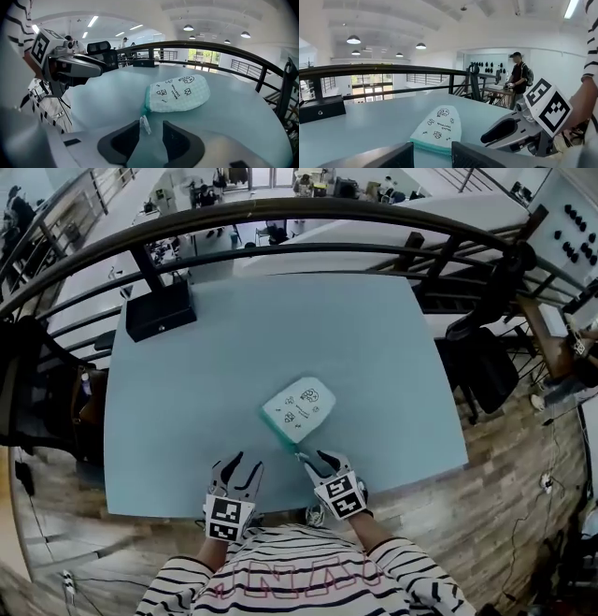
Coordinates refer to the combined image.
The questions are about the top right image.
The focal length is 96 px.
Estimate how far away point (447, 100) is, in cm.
76.1
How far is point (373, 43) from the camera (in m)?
4.996
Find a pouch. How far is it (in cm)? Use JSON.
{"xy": [439, 126], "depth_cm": 28.0}
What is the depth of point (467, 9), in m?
3.213
